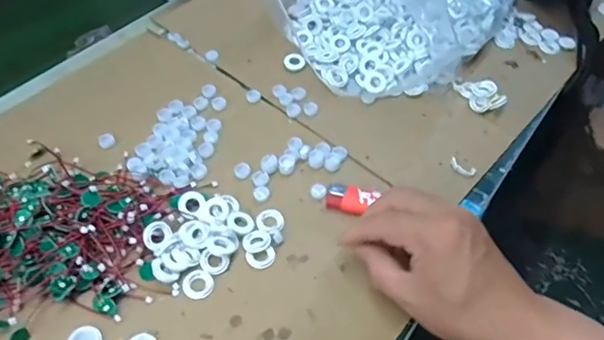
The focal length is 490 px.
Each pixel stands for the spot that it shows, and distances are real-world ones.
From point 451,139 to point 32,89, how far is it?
0.42 m

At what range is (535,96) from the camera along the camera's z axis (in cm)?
53.8

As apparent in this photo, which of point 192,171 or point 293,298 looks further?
point 192,171

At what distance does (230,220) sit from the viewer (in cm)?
41.1

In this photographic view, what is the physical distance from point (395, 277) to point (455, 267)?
0.05m

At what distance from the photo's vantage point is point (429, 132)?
1.619 ft

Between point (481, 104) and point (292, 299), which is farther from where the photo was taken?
point (481, 104)

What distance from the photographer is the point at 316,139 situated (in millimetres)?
476

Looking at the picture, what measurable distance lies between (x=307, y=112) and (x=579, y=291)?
1.03m

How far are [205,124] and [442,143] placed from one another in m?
0.23

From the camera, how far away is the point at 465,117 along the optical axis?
51.1cm

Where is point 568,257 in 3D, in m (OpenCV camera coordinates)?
(0.671, 0.221, 1.249)

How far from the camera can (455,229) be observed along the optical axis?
1.070ft

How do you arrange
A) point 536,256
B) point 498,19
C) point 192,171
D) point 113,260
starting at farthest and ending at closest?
point 536,256 → point 498,19 → point 192,171 → point 113,260

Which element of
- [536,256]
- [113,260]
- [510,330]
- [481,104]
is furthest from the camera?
[536,256]

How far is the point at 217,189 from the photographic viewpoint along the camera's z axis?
0.44 metres

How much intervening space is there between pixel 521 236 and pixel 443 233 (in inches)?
40.25

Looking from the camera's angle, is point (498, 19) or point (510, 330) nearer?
point (510, 330)

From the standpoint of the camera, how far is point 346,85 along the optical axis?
522 mm

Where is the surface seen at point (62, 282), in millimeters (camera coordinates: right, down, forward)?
(-177, 83, 365)

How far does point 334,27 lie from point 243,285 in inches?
12.59

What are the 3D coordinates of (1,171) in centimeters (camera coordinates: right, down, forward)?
(-26.7, 0.1, 44.0)

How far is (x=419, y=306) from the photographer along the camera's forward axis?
0.35 m
